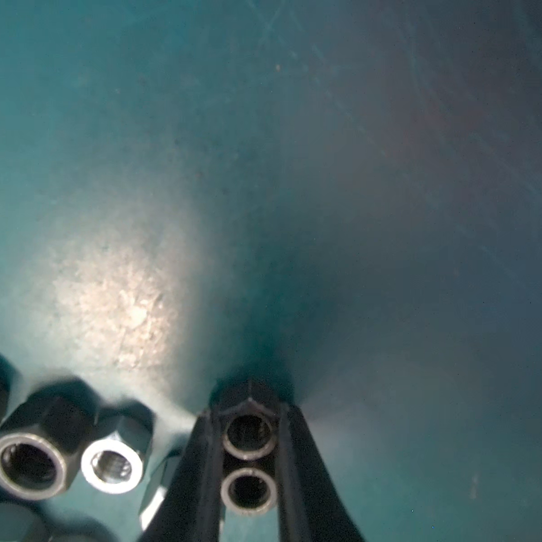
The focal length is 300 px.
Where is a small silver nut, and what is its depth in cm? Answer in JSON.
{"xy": [114, 456], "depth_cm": 9.7}
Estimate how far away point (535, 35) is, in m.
0.07
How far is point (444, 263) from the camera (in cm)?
8.1
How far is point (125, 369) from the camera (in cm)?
9.1
